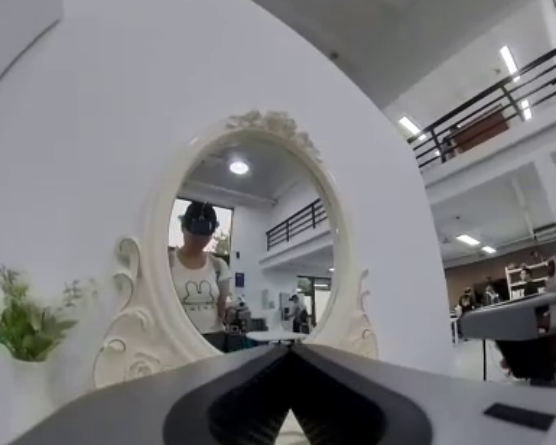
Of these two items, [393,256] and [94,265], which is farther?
[393,256]

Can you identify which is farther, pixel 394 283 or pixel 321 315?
pixel 394 283

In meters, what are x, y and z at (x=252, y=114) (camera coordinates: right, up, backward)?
(-0.073, 0.298, -0.569)

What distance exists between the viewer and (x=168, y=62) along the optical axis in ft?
1.78

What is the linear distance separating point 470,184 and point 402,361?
111.31 inches

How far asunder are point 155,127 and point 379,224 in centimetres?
75.8

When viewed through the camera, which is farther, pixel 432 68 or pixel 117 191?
pixel 432 68

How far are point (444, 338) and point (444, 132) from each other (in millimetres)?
3191

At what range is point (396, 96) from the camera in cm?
378.0

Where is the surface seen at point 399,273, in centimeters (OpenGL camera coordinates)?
(44.5, -18.7, -71.9)

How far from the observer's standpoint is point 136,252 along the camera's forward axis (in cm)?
34.7

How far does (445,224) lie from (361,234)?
3.99 metres

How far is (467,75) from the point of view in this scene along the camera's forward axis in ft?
9.27

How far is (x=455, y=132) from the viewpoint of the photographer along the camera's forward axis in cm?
254.7

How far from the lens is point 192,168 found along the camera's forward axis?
1.526 ft

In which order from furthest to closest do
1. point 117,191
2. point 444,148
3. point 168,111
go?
point 444,148, point 168,111, point 117,191

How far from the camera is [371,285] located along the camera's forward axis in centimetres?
61.6

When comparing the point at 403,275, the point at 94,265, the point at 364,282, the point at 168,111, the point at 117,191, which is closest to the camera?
the point at 94,265

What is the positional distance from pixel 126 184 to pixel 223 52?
0.61 m

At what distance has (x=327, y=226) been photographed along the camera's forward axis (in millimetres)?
651

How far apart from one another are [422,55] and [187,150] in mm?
4635

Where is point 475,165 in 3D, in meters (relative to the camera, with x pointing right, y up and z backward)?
(2.526, 0.770, -2.156)

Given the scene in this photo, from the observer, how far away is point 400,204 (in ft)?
2.99
